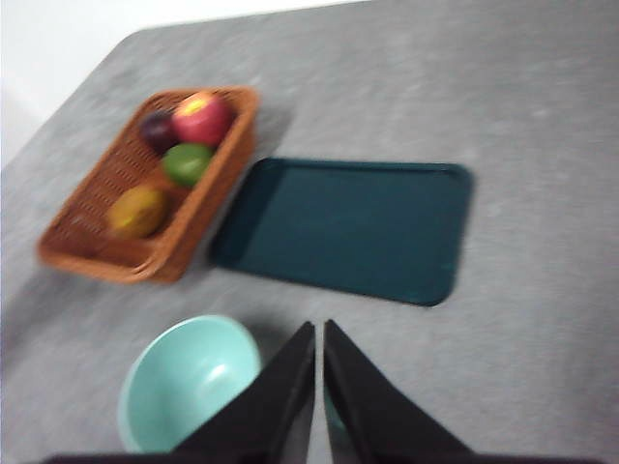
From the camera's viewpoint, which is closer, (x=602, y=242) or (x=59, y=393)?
(x=602, y=242)

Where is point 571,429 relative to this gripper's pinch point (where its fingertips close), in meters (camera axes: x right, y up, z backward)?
(0.171, -0.105, -0.173)

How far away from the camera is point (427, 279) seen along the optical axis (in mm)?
388

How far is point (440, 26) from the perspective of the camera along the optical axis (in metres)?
0.61

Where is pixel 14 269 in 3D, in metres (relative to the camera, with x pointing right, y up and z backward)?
(-0.410, -0.052, -0.592)

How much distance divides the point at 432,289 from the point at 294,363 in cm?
30.3

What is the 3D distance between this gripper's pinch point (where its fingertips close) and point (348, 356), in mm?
26

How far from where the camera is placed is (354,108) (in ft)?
1.85

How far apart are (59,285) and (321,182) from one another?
35.0cm

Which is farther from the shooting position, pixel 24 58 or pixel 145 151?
pixel 24 58

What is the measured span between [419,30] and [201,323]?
0.50 metres

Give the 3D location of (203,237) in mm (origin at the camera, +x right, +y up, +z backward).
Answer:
(-134, -8, -515)

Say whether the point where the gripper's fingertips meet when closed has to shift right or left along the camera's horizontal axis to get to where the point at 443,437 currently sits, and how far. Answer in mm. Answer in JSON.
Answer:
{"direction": "right", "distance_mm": 19}

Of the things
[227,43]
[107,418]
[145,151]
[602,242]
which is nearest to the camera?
[602,242]

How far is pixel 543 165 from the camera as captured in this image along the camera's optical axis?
425 millimetres

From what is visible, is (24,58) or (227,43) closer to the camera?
(227,43)

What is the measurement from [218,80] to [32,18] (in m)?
0.48

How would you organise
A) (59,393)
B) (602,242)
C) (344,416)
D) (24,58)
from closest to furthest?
(344,416)
(602,242)
(59,393)
(24,58)

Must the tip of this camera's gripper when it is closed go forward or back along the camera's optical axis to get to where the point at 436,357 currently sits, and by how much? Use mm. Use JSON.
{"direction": "forward", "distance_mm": 228}

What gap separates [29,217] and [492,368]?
658 millimetres

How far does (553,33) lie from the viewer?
0.53 m

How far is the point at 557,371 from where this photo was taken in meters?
0.32

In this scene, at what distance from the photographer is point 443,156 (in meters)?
0.47

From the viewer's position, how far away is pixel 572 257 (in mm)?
364

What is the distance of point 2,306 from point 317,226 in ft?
1.38

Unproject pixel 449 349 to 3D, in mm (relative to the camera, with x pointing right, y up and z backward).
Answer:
(106, -96, -352)

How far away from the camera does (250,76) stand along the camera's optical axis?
690 mm
